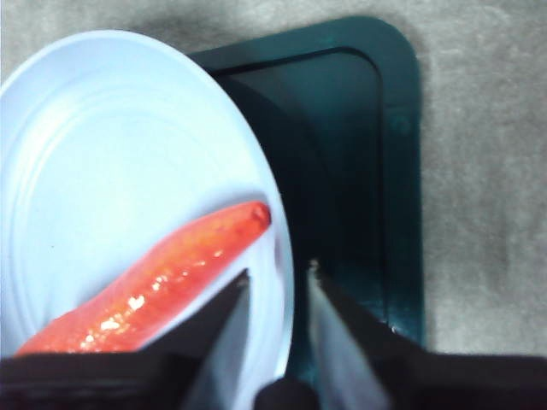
If the end effector travels 0.05 metres straight along where it's pointed, does it stop short of the carrot at pixel (145, 291)?
=> nope
If the end effector travels 0.02 metres straight along where it's pointed, does it stop short of the dark tray at pixel (360, 154)?
=> yep
If the end effector travels 0.2 metres straight along where it's pointed, does it stop short of the light blue plate at pixel (111, 154)?
=> nope
For the fingers to point straight at the dark tray at pixel (360, 154), how much horizontal and vertical travel is needed?
=> right: 0.028 metres, up: 0.038 metres
